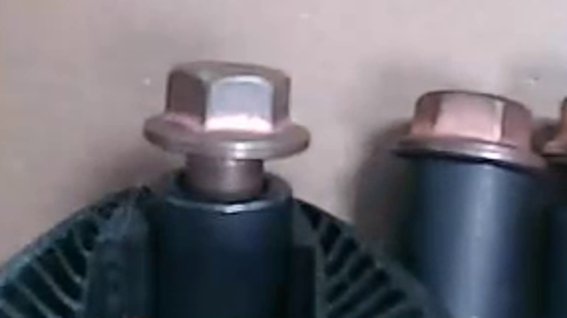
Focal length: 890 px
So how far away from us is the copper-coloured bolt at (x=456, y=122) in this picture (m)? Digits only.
0.120

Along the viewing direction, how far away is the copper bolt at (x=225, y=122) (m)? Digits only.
0.115

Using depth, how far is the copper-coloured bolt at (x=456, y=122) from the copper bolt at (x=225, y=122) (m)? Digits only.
0.031

